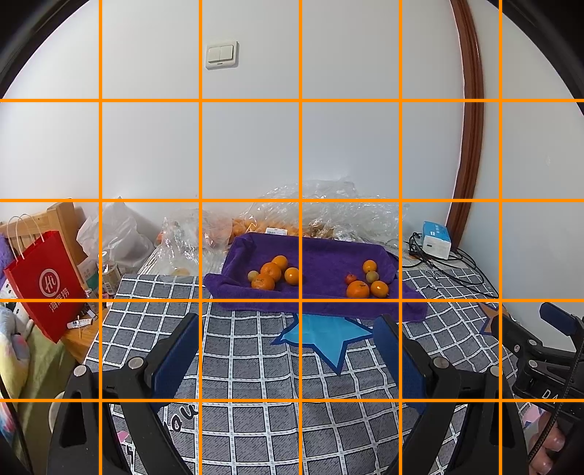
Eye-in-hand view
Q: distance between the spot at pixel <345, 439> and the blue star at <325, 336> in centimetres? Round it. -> 17 centimeters
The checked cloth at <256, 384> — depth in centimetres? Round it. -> 25 centimeters
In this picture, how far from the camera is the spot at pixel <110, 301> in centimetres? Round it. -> 53 centimeters
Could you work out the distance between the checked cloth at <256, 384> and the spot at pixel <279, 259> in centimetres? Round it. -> 26 centimeters
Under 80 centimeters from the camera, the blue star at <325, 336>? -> Yes
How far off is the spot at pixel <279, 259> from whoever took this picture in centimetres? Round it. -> 46 centimeters
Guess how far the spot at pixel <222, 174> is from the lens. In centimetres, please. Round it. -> 59 centimeters
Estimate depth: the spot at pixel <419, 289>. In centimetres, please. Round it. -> 43 centimeters
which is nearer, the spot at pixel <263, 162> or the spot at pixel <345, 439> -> The spot at pixel <345, 439>
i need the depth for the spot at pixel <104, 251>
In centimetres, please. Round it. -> 48 centimeters
